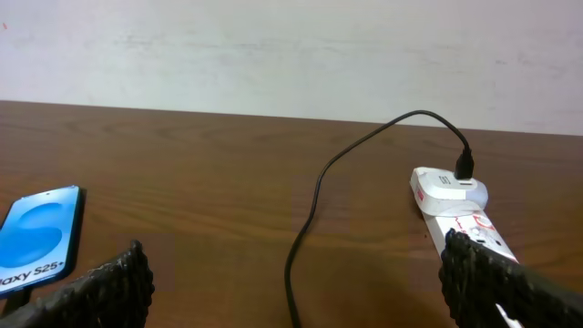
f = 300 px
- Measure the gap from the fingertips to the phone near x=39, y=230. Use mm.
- About 360 millimetres
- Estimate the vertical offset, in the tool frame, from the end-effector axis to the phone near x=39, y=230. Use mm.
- Down 132 millimetres
